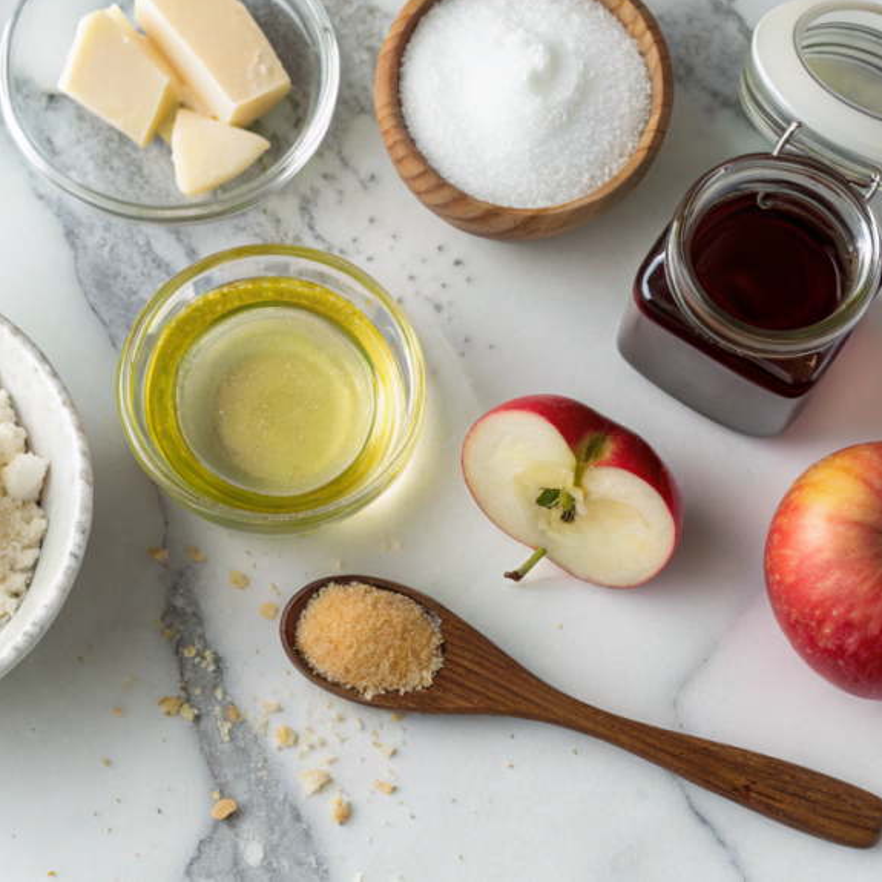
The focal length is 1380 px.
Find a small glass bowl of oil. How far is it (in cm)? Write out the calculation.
Position in the image: (270, 387)
Opposite edges: (120, 375), (422, 401)
Apparent size = √((422 - 120)² + (401 - 375)²) = 303 px
True size ≈ 9.3 cm
Depth = focal length · true size / apparent size = 1380 · 9.3 / 303 = 42.4 cm
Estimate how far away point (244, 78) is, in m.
0.424
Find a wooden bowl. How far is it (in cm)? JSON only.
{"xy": [490, 212], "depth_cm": 39.7}
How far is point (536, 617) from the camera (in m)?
0.416
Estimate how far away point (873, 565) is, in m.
0.374
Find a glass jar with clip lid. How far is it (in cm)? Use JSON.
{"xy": [799, 209], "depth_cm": 38.4}
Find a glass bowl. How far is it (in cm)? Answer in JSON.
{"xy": [103, 144], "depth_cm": 43.8}
